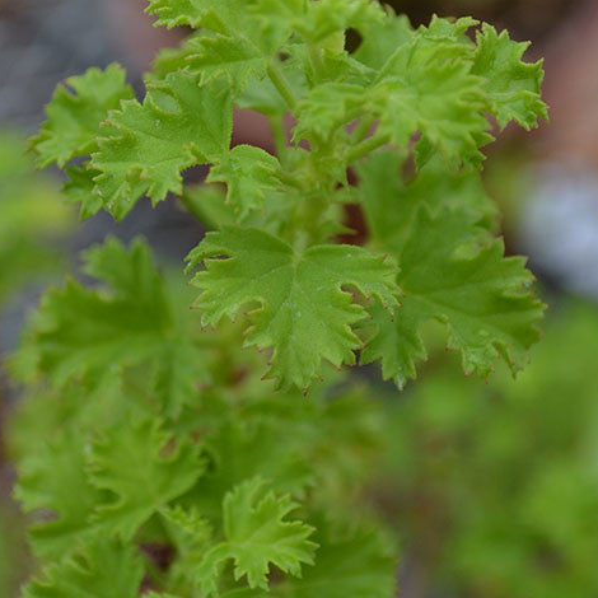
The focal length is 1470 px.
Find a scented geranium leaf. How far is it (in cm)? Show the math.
Position in the image: (290, 295)
Opposite edges: (191, 265), (395, 303)
Size in the image = √((395 − 191)² + (303 − 265)²) = 208 px
Real size ≈ 2.4 cm
Depth = focal length × real size / size in the image = 1470 × 2.4 / 208 = 17.0 cm
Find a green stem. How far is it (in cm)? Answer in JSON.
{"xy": [280, 84], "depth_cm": 17.7}
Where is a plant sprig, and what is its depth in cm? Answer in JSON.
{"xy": [269, 256], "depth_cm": 17.6}
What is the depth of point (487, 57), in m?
0.175
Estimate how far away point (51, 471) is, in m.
0.197
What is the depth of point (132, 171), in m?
0.170
